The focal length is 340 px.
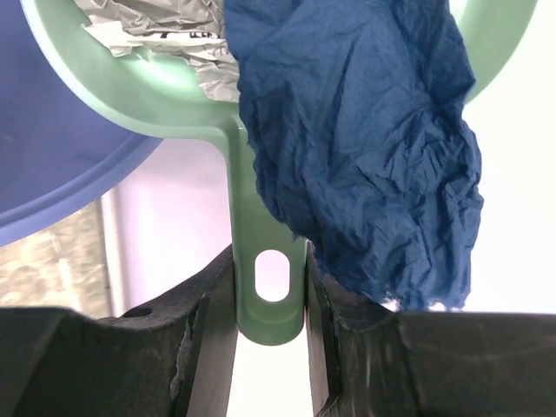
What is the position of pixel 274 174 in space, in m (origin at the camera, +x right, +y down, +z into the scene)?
(-0.003, -0.009, 0.093)

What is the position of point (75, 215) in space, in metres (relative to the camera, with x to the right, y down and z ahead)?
(-0.227, 0.010, 0.368)

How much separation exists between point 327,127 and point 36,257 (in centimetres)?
37.3

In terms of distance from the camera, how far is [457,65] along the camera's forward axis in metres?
0.091

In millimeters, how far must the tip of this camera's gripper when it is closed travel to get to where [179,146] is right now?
213

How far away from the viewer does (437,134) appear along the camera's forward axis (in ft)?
0.298

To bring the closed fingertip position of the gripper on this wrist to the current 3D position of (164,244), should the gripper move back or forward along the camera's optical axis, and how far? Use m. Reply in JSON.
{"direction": "forward", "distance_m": 0.222}

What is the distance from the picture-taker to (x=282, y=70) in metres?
0.090

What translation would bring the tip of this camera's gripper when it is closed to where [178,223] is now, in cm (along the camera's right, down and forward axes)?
(-10.3, -0.1, 19.8)

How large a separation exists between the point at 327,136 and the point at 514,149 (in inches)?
10.86

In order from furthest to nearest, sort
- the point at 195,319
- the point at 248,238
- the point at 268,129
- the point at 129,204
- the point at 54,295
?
the point at 129,204 → the point at 54,295 → the point at 248,238 → the point at 268,129 → the point at 195,319

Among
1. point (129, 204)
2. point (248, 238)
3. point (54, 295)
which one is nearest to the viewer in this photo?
point (248, 238)

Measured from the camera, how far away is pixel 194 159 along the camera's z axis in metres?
0.312

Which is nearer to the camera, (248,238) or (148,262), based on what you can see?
(248,238)

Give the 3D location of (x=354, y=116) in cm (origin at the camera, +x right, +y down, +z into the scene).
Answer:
(1.9, -2.4, 9.0)

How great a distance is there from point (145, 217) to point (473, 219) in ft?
1.195

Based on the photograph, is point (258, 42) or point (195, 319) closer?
point (195, 319)

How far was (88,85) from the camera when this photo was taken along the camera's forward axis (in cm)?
9.7

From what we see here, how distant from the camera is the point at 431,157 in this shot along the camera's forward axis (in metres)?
0.091

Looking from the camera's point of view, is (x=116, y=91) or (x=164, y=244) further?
(x=164, y=244)

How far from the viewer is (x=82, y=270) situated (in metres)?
0.380

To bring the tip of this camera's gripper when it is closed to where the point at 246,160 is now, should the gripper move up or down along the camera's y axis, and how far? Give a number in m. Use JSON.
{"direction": "up", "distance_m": 0.032}

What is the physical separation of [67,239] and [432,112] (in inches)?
15.34

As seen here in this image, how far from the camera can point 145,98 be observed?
110mm

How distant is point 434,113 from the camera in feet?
0.310

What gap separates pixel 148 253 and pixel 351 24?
1.217 feet
